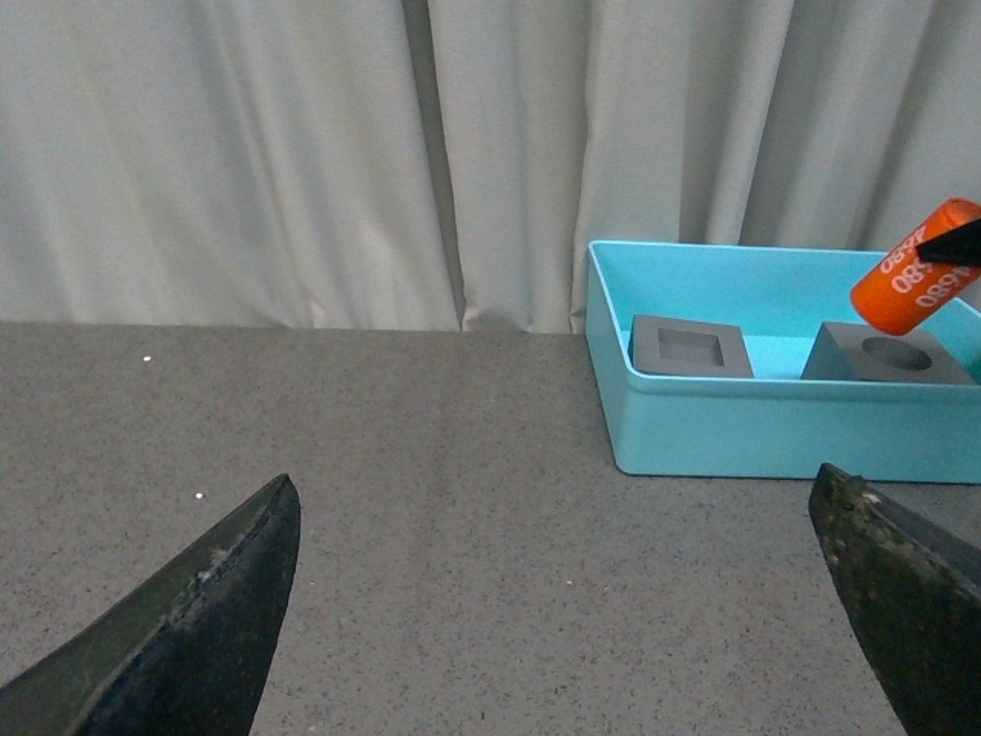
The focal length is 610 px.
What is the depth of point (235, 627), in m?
0.08
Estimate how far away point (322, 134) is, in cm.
55.5
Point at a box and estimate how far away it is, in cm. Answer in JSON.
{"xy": [771, 425], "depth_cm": 44.6}
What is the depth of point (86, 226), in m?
0.60
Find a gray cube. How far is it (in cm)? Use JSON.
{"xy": [849, 351], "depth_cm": 49.7}
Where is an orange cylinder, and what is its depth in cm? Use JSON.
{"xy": [905, 290], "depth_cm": 40.3}
